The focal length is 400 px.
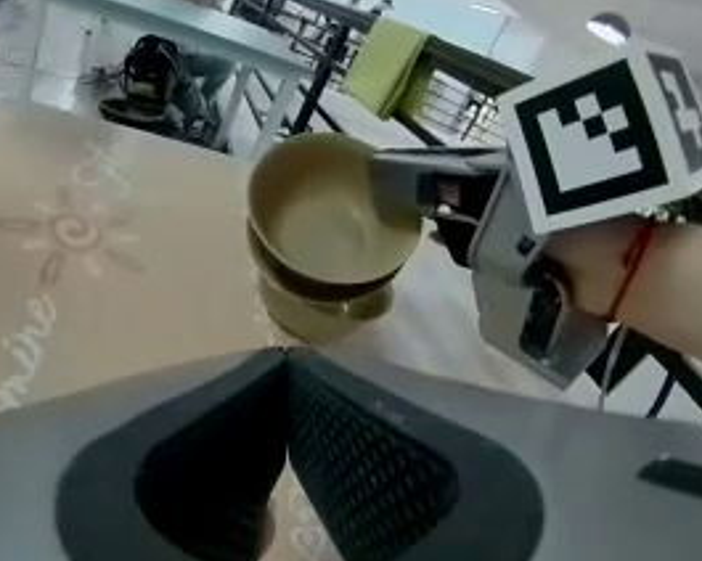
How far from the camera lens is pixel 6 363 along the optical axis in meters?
0.165

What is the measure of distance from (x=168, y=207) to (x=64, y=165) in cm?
10.5

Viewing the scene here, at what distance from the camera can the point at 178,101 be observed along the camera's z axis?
1.916 meters

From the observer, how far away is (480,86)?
78.6cm

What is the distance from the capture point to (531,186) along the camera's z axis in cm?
16.5

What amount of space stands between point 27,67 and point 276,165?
6.724 feet

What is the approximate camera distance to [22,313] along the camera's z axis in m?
0.188

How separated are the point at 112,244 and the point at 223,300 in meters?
0.093

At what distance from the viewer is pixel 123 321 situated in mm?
227

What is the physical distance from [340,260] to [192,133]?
79.65 inches

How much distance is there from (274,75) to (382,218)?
116.1 cm

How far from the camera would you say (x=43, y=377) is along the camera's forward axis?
175mm

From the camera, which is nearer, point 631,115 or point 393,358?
point 631,115

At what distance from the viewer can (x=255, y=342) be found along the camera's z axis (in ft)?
0.902

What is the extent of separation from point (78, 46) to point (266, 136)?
2272 mm

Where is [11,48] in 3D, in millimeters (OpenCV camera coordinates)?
(-2166, -1373, 1679)

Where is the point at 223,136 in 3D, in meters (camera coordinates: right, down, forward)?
(-0.663, -0.745, 1.925)

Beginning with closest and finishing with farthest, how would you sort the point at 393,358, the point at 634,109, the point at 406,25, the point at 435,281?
the point at 634,109 < the point at 393,358 < the point at 435,281 < the point at 406,25

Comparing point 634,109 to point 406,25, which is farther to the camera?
point 406,25

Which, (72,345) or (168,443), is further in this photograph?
(72,345)

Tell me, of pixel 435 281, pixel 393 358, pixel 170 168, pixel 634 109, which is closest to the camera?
pixel 634 109

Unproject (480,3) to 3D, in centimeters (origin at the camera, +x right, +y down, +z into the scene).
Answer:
(175.0, -325.1, 410.9)

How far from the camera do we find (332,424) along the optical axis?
0.096 meters
